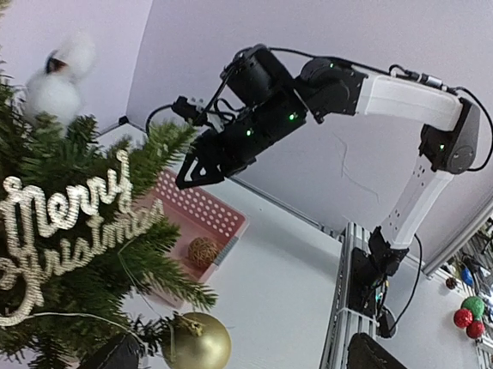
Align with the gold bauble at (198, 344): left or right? left
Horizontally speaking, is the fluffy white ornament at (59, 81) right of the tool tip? no
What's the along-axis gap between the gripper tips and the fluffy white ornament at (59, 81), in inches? 2.8 inches
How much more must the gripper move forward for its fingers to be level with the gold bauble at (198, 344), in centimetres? 7.1 centimetres
